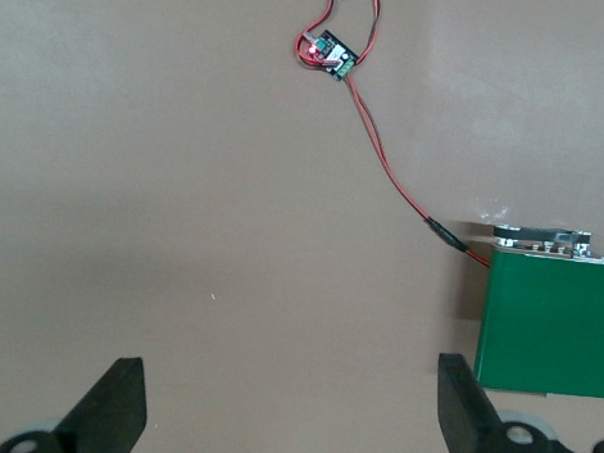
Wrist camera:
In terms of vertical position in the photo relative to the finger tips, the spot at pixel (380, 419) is further down.
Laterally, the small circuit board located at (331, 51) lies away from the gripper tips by 0.016 metres right.
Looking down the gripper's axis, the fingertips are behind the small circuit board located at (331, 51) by 0.404 metres.
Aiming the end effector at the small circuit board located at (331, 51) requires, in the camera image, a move up.
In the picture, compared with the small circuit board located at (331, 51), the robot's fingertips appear lower.
